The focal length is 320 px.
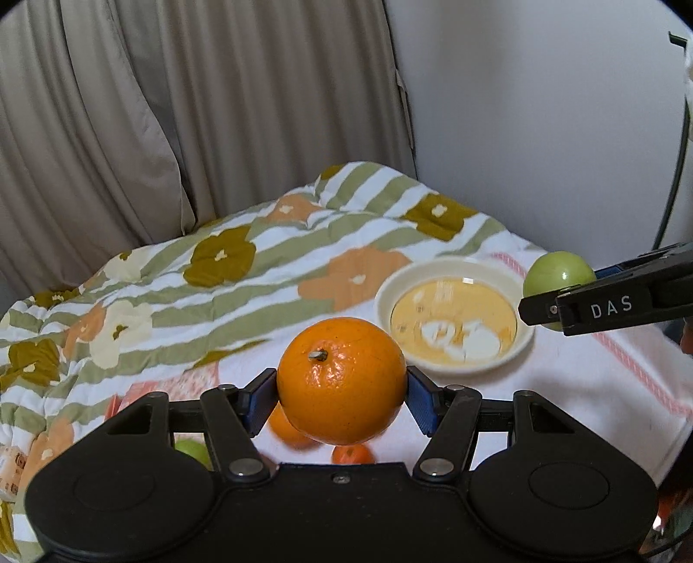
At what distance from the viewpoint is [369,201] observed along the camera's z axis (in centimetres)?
110.0

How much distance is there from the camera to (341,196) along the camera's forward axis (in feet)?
3.806

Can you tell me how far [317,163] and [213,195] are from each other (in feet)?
1.582

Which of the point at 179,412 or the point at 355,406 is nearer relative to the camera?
the point at 179,412

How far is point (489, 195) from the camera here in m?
1.097

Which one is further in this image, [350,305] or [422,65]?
[422,65]

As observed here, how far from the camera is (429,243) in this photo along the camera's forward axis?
33.13 inches

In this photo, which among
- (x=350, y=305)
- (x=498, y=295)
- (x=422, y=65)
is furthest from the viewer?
(x=422, y=65)

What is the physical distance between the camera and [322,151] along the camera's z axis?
4.403ft

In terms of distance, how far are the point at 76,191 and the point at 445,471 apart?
148.2cm

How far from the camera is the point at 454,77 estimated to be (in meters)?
0.931

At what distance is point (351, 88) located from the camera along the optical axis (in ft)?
3.963

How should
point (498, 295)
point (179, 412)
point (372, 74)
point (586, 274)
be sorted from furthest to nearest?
point (372, 74) > point (498, 295) > point (586, 274) > point (179, 412)

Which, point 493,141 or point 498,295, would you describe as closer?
point 498,295

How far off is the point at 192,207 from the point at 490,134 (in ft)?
3.860

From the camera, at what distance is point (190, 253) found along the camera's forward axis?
103.9cm

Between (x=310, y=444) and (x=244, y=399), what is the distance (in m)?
0.224

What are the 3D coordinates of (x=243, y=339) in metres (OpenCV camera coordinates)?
(-0.222, 0.088, 0.709)

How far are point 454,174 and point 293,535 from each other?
140.7 cm

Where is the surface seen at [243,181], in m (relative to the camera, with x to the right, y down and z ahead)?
(-0.418, -0.511, 1.274)

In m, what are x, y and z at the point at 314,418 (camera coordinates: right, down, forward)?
(-0.011, 0.047, 0.123)

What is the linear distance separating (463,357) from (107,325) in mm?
997

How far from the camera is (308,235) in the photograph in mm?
919
